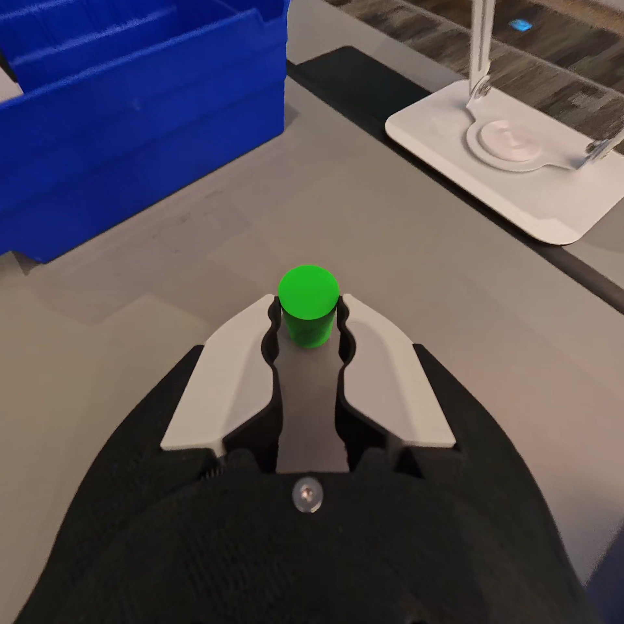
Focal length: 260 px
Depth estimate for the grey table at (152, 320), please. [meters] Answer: The z-distance from the camera to the grey table at (152, 320) is 0.200 m.
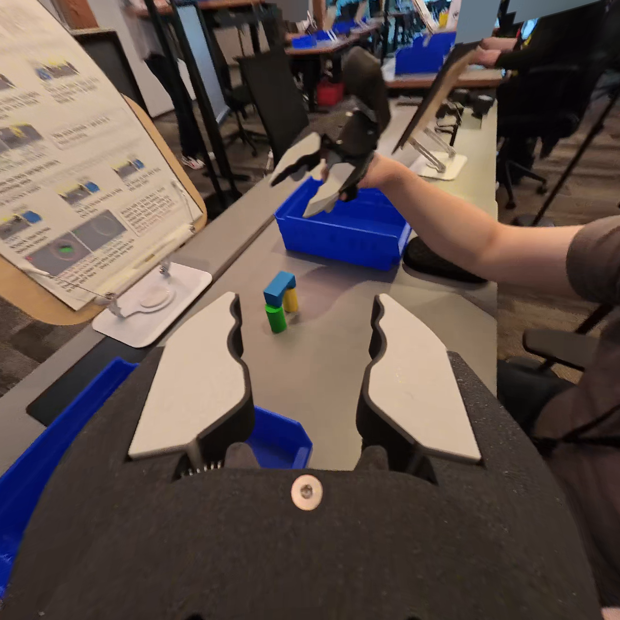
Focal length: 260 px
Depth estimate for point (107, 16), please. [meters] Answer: The z-distance from the camera to point (107, 16) is 3.415 m.
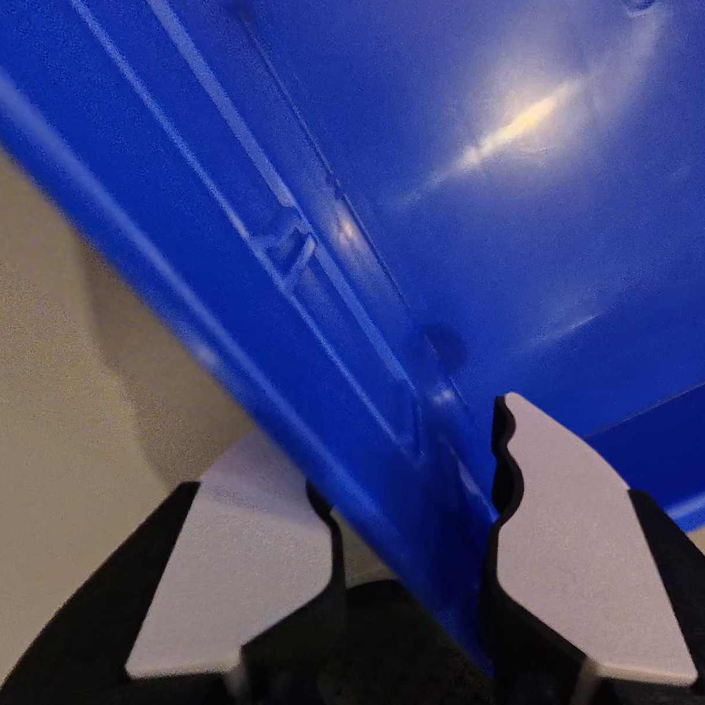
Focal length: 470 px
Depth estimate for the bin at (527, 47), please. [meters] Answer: The z-distance from the camera to the bin at (527, 47) is 0.137 m.
